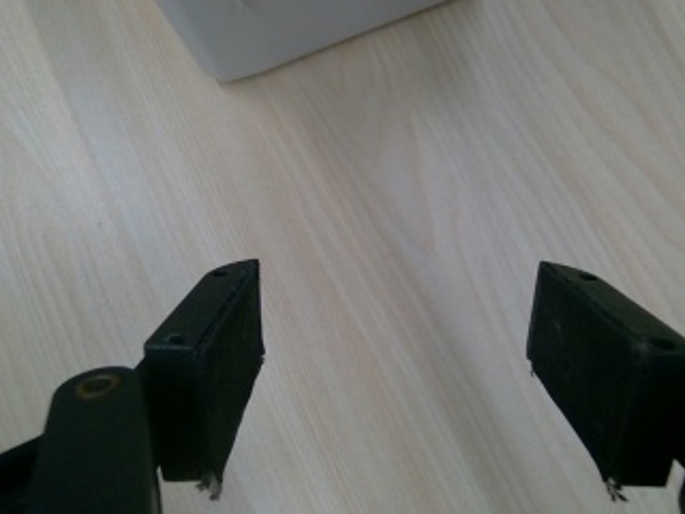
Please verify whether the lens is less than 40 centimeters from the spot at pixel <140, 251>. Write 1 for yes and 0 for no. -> 1
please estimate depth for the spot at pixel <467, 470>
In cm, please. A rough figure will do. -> Roughly 23 centimeters.
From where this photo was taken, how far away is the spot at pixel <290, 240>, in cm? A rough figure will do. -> Roughly 23 centimeters.
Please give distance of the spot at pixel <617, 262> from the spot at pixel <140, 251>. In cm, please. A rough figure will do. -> Roughly 24 centimeters.
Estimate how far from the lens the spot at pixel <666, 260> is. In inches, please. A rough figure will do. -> Roughly 9 inches.
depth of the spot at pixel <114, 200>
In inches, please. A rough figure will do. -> Roughly 9 inches.
